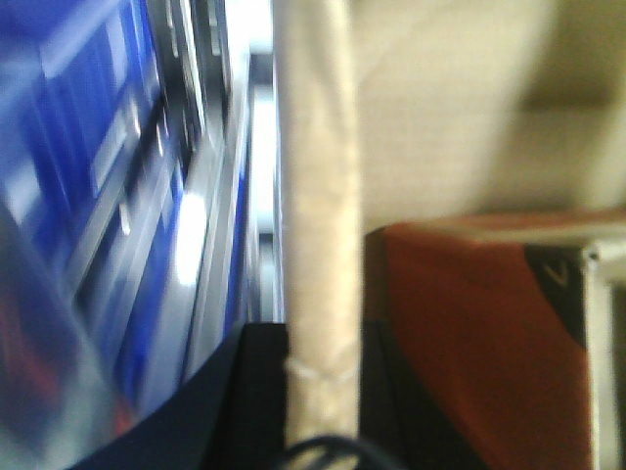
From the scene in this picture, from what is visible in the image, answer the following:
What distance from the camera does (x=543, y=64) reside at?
10.18 inches

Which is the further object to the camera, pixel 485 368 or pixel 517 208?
pixel 517 208

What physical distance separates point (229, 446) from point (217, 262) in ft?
1.497

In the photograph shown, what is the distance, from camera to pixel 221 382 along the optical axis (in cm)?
8.2

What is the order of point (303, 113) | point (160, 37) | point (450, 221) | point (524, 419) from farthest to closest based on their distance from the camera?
point (160, 37), point (450, 221), point (524, 419), point (303, 113)

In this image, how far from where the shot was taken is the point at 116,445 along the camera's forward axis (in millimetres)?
67

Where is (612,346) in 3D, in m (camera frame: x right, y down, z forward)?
(0.082, 0.035, 0.129)

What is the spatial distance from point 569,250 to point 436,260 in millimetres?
80

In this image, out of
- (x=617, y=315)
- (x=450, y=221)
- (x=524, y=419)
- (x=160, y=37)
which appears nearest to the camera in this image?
(x=617, y=315)

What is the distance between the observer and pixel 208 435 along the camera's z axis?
67 millimetres

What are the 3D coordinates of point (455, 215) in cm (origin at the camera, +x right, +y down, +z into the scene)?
(8.1, 0.1, 25.6)

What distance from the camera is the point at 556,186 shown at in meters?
0.264

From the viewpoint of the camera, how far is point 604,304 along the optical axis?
0.123 m

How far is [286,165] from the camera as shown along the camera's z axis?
3.14 inches

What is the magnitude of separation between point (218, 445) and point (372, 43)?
22.6 centimetres

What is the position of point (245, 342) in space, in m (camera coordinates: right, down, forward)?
(-0.011, 0.026, 0.096)

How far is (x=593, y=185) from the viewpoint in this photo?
0.266 meters

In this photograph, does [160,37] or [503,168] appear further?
[160,37]

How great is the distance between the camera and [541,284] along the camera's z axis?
0.140 meters

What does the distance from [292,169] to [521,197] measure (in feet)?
0.714

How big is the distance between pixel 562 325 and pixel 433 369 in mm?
100

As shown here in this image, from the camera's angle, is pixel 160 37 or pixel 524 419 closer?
pixel 524 419

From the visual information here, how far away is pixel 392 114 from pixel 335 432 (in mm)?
208
